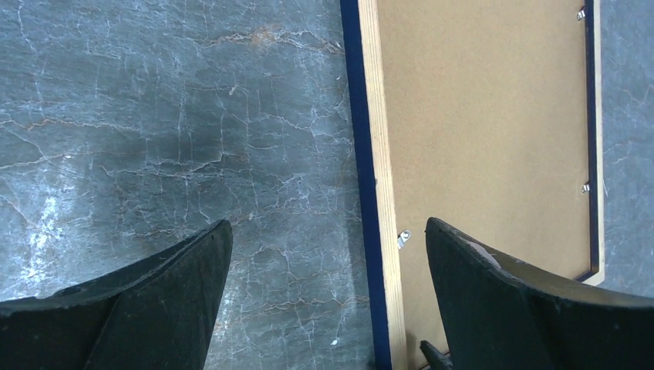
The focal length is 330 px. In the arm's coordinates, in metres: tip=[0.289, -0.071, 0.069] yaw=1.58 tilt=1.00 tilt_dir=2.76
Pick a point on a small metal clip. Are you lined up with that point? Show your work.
Small metal clip: at (405, 234)
Where the gripper would land if it went straight down: (278, 218)
Error right in the picture ≈ 0.095 m
Error up in the picture ≈ -0.017 m
Picture right, in the arm's axes = (cos(yaw), sin(yaw)) = (cos(1.58), sin(1.58)) = (-0.009, 1.000)
Picture up, in the arm's axes = (-sin(yaw), cos(yaw)) = (-1.000, -0.009)
Move = error right × picture right + error up × picture up = 0.095 × (-0.009, 1.000) + (-0.017) × (-1.000, -0.009) = (0.016, 0.095) m
New position = tip + move = (0.289, -0.071) + (0.016, 0.095) = (0.305, 0.024) m
Length of the move = √(0.016² + 0.095²) = 0.096 m
Lined up (within 0.02 m)? 0.096 ≥ 0.02, so no
